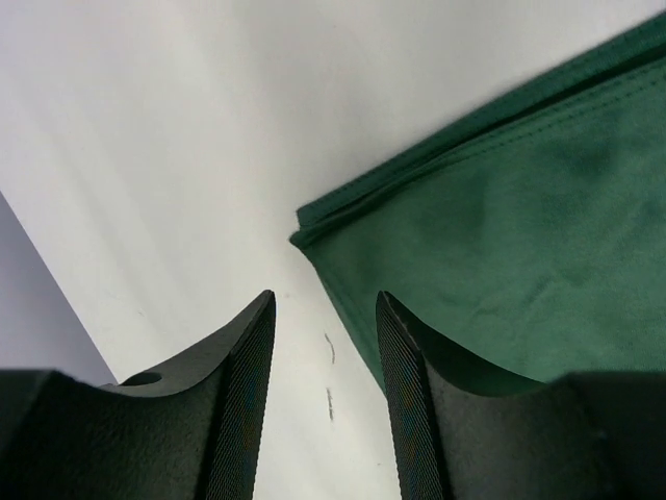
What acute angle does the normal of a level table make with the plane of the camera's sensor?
About 55 deg

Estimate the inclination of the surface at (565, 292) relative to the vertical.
About 89 deg

